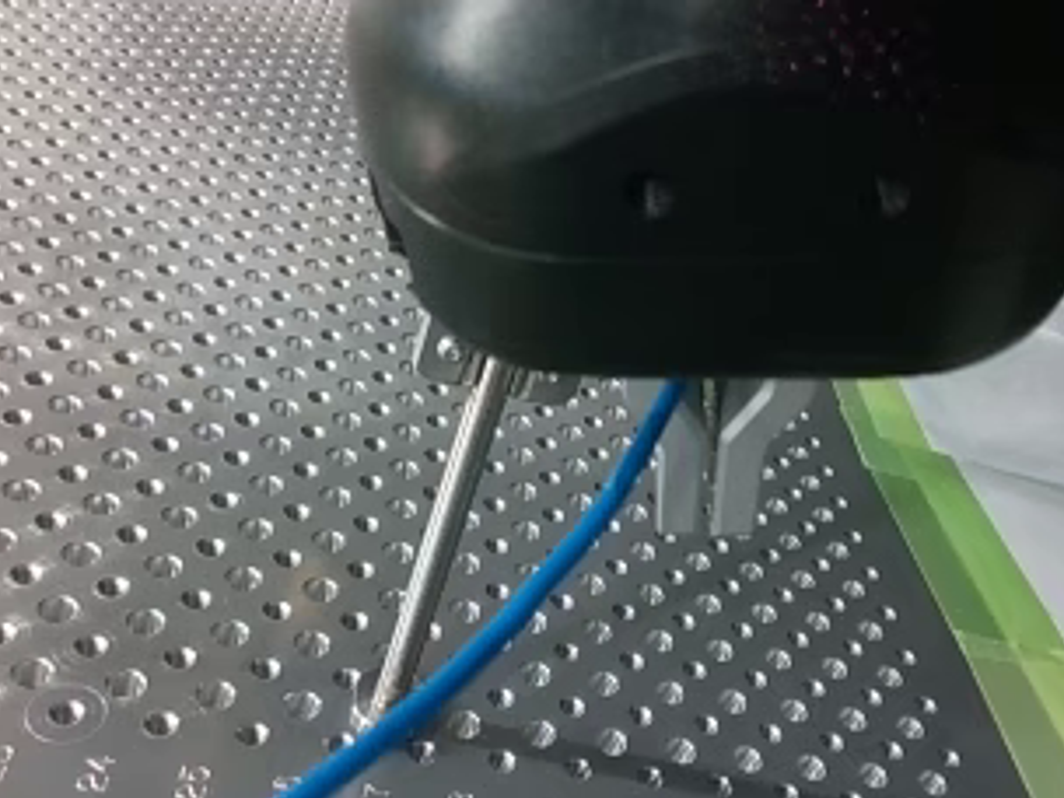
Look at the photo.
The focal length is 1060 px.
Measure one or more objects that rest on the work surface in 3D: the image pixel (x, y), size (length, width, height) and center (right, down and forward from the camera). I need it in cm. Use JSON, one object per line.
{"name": "metal rod", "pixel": [467, 456], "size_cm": [0.8, 0.7, 10.6], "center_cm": [-2.3, 4.0, 23.5]}

